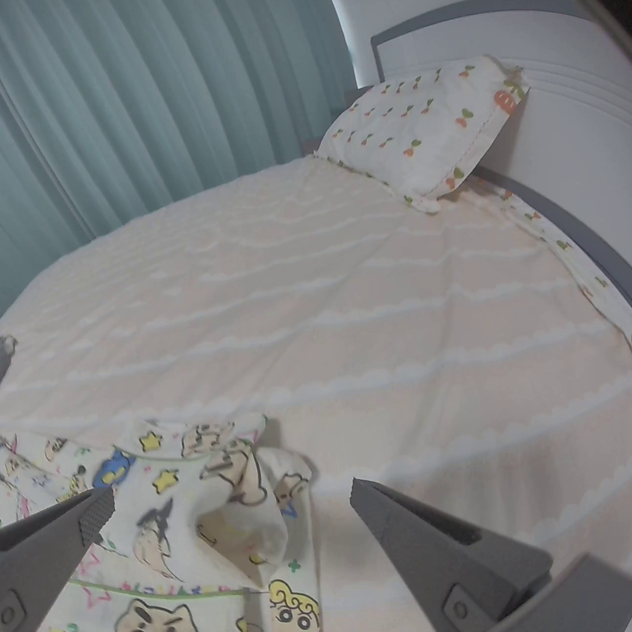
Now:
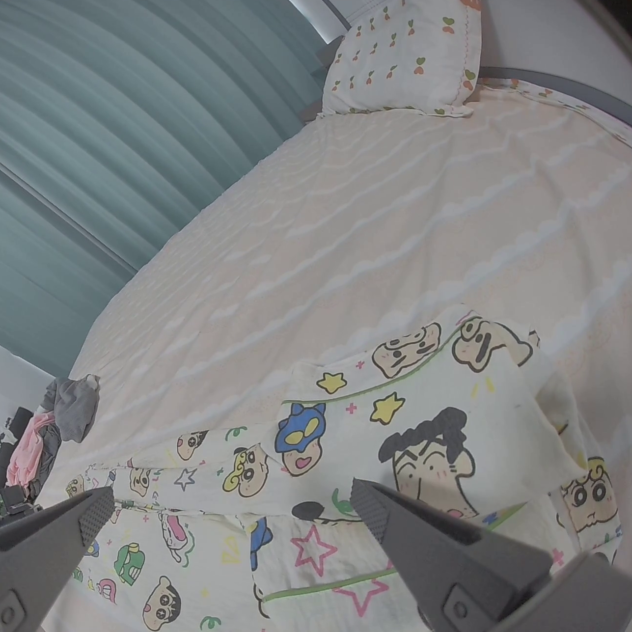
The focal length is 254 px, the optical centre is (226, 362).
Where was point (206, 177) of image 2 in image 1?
[190, 169]
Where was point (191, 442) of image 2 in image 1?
[54, 447]
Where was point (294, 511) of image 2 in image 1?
hidden
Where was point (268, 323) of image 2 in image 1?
[144, 360]
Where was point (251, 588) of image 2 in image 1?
hidden
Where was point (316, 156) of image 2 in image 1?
[278, 198]
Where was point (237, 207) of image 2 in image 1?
[193, 219]
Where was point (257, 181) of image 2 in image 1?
[224, 197]
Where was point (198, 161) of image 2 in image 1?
[188, 152]
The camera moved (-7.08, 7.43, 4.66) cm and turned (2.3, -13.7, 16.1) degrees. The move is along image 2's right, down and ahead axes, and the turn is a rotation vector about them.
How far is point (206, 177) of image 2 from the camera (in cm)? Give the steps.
Same point in image 1: (190, 169)
Lens distortion: too large to triangulate
Depth by eye ≈ 117.1 cm
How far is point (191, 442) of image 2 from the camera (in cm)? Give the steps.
Same point in image 1: (54, 447)
Lens distortion: too large to triangulate
Depth by eye ≈ 26.2 cm
